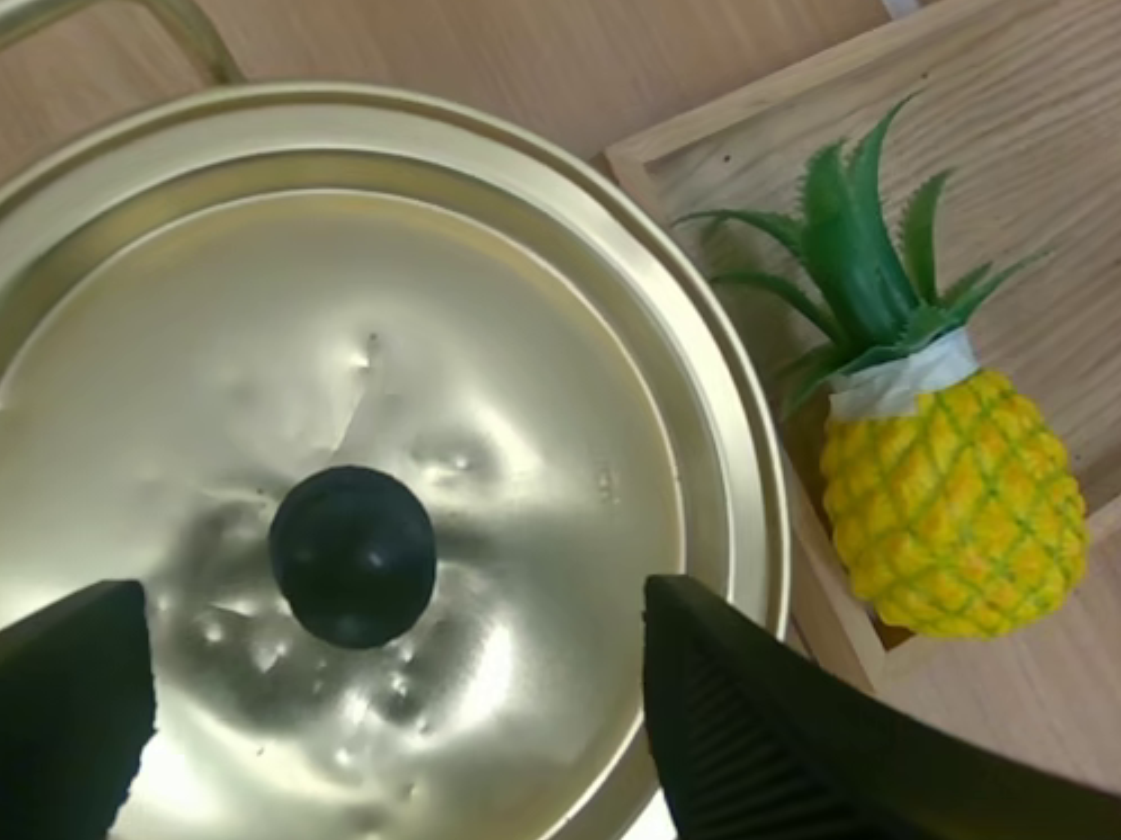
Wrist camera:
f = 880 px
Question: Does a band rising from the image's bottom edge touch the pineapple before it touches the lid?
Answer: yes

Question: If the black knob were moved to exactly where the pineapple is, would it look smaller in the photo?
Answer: yes

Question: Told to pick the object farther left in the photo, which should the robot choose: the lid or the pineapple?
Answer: the lid

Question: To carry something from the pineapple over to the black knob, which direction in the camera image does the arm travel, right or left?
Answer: left

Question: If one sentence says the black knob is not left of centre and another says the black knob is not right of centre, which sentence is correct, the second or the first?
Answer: the second

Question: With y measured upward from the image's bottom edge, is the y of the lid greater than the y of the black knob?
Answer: yes

